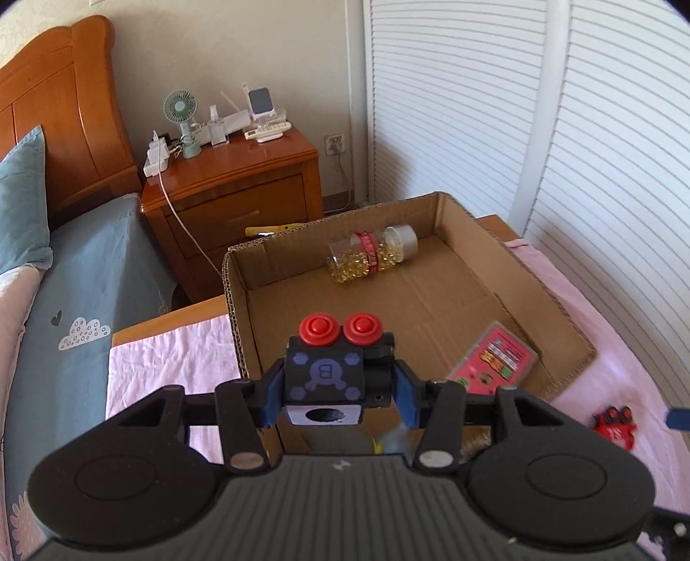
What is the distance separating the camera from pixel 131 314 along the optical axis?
1.764ft

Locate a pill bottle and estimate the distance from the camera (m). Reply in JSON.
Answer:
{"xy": [372, 253], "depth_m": 0.319}

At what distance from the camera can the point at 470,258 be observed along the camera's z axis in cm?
34.0

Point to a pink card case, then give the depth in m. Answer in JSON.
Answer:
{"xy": [495, 360], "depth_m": 0.254}

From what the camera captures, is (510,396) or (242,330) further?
(242,330)

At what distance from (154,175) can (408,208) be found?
2.528 feet

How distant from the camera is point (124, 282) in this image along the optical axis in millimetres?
546

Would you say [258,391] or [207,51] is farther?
[207,51]

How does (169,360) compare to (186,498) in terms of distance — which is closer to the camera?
(186,498)

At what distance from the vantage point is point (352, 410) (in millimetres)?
129

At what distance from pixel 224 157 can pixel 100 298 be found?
1.653 feet

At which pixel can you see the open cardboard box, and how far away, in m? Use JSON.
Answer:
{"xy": [235, 302], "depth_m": 0.266}

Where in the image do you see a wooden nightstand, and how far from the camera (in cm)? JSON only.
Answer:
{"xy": [233, 181], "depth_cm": 73.9}

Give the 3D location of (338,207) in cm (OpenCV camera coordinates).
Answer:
(-1.0, -37.7, 144.0)

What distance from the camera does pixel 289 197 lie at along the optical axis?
0.849m

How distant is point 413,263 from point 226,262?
20.2cm

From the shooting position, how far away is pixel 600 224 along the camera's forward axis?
415mm

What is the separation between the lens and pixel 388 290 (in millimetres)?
334

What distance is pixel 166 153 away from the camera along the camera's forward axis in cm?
76.9

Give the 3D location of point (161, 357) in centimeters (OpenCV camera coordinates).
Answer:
(-19.6, 7.4, 30.7)

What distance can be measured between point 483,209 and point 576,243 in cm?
31.4
